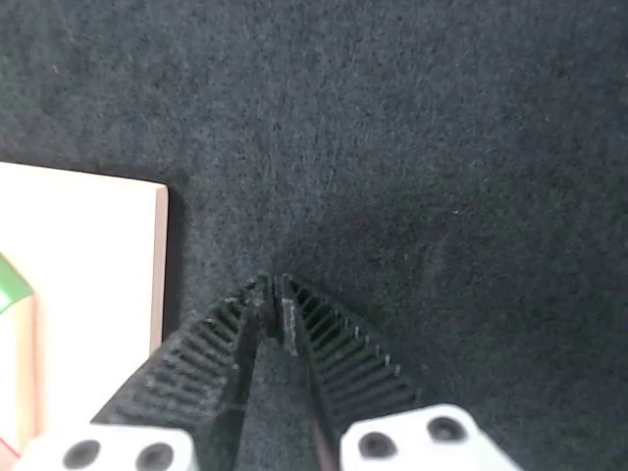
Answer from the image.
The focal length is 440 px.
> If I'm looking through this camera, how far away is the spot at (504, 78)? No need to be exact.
Roughly 11 centimetres from the viewpoint.
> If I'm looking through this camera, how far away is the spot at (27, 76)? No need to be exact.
Roughly 12 centimetres from the viewpoint.
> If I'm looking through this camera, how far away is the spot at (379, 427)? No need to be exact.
Roughly 7 centimetres from the viewpoint.
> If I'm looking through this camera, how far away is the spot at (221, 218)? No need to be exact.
Roughly 12 centimetres from the viewpoint.
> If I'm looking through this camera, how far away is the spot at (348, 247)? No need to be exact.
Roughly 12 centimetres from the viewpoint.
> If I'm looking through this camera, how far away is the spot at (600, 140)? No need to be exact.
Roughly 11 centimetres from the viewpoint.
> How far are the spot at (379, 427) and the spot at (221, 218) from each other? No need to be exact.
It comes to 7 centimetres.
